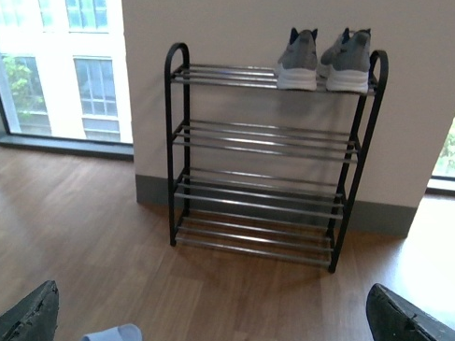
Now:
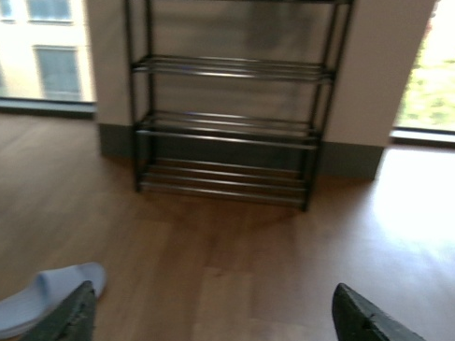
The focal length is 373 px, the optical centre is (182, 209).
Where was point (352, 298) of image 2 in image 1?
on the gripper
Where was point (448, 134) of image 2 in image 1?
out of view
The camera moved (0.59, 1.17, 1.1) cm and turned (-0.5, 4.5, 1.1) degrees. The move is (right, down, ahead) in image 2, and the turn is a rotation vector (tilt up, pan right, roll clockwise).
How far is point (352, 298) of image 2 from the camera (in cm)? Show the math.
Match in image 1: it moves with the camera, so can't triangulate
Depth ≈ 9.0 cm
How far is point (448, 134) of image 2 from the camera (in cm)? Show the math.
Match in image 1: out of view, so can't triangulate
Depth ≈ 137.0 cm
